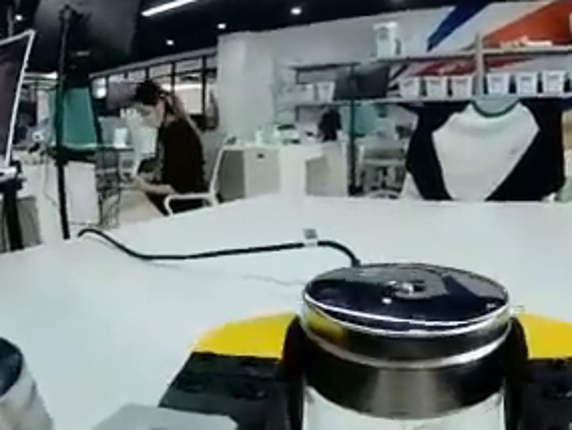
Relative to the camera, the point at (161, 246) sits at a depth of 685 mm.
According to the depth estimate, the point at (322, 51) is 5187 mm from the camera.
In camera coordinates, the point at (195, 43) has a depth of 5612 mm.
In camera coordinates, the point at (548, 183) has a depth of 822 mm.
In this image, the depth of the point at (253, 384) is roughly 81 mm.
